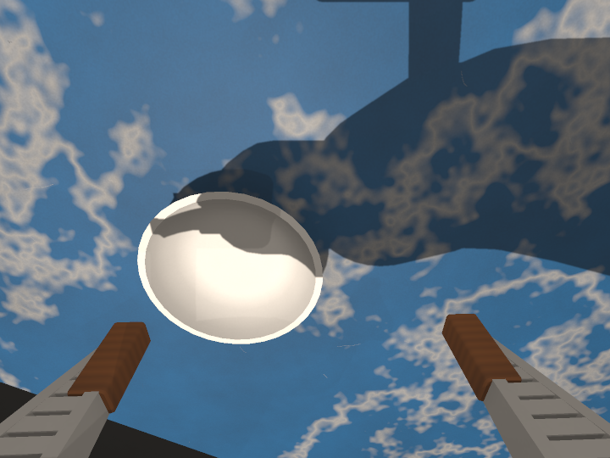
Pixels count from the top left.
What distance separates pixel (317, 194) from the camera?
137 mm, roughly.
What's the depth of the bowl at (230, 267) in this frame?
I'd say 150 mm.
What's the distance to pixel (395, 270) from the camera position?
It's roughly 155 mm from the lens.
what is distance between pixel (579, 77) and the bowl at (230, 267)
Straight line: 161 mm.
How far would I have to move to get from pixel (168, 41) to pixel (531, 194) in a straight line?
Around 160 mm, point to point.
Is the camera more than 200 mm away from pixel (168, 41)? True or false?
False.
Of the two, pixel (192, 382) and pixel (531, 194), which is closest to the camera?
Pixel (531, 194) is the nearer one.
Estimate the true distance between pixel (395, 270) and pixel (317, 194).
Around 56 mm.
